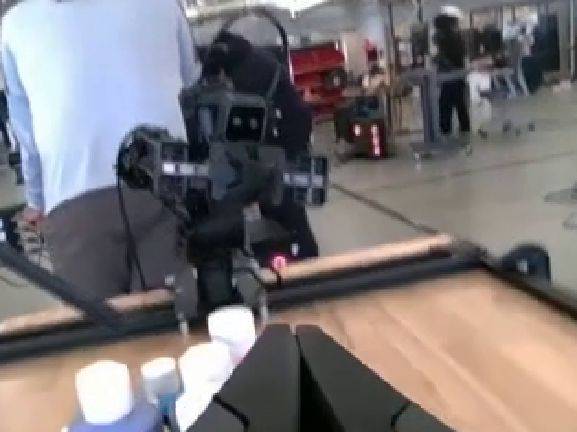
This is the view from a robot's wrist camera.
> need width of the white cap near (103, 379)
28 mm
